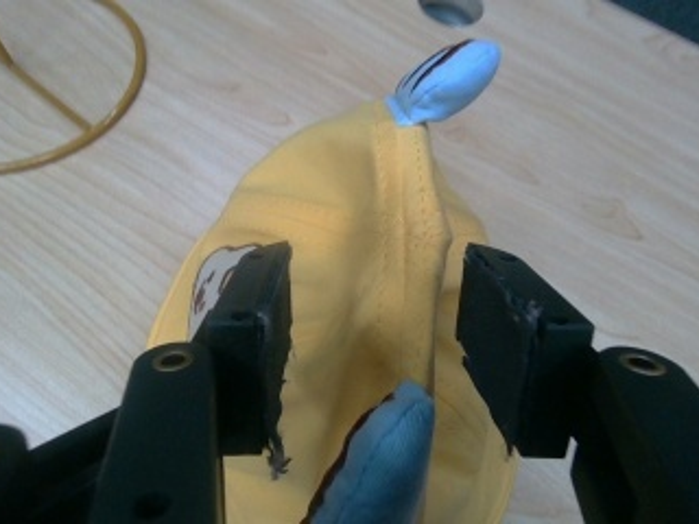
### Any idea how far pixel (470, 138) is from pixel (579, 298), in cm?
~11.7 cm

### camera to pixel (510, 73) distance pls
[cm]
~33.3 cm

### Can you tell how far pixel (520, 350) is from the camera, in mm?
~76 mm

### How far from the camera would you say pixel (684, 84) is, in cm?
~34.9 cm

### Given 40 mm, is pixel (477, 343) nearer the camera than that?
nope

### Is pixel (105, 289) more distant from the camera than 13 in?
nope

